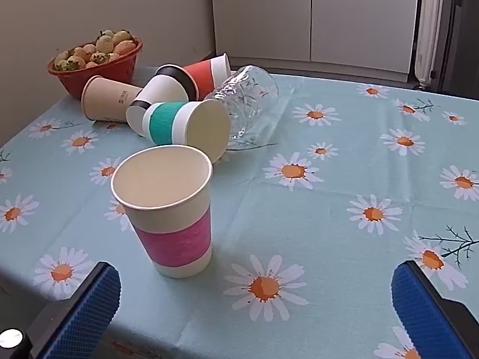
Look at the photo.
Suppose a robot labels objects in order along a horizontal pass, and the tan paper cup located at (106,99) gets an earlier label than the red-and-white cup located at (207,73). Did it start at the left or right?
left
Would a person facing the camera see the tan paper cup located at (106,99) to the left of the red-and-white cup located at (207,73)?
no
